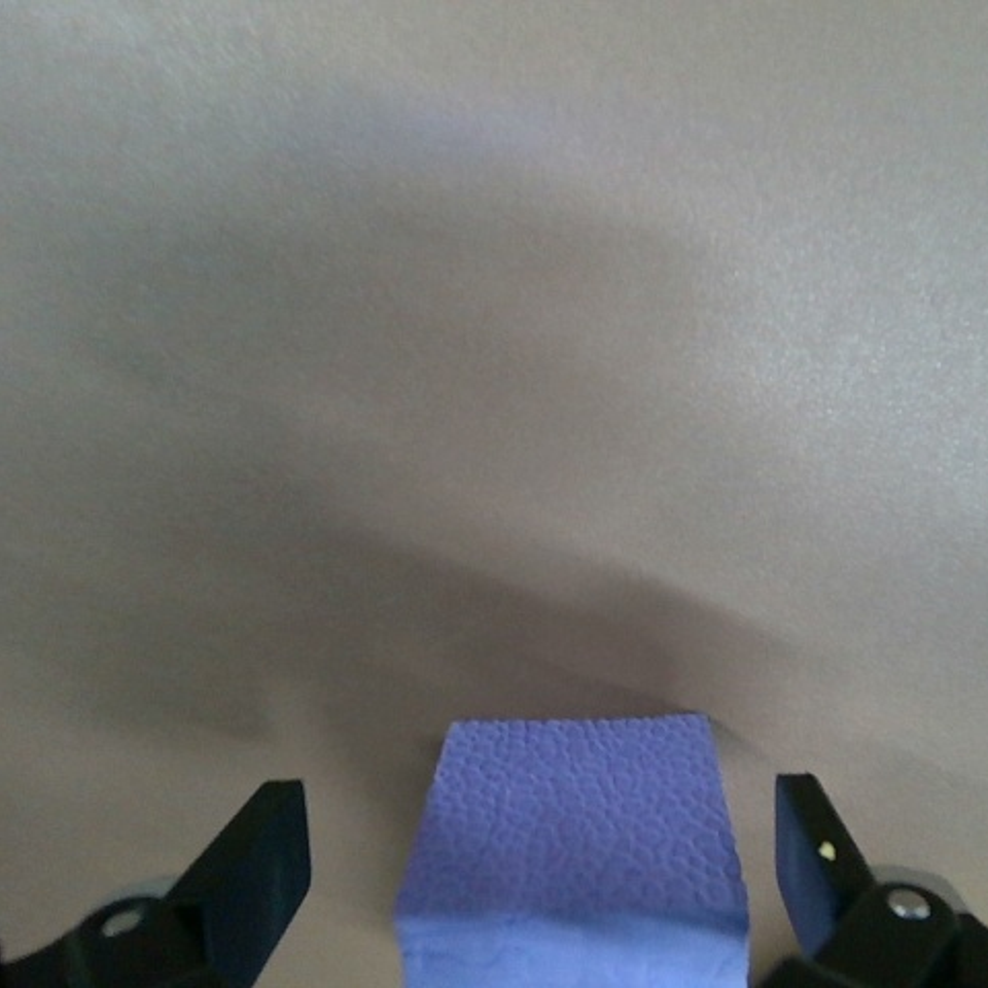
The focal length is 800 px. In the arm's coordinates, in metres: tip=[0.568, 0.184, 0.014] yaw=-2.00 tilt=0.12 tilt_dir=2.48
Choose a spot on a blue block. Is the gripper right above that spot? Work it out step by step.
Blue block: pixel (575, 863)
Where the gripper would land: (543, 787)
Error right in the image ≈ 0.007 m
Error up in the image ≈ 0.001 m
Image right, in the arm's axes = (cos(yaw), sin(yaw)) = (cos(-2.00), sin(-2.00)) = (-0.416, -0.909)
Image up, in the arm's axes = (-sin(yaw), cos(yaw)) = (0.909, -0.416)
Move = error right · image right + error up · image up = 0.007 · (-0.416, -0.909) + 0.001 · (0.909, -0.416) = (-0.002, -0.007) m
Target = tip + move = (0.568, 0.184) + (-0.002, -0.007) = (0.566, 0.177) m
Distance to move = √((-0.002)² + (-0.007)²) = 0.007 m
Lined up (within 0.02 m)? 0.007 < 0.02, so yes
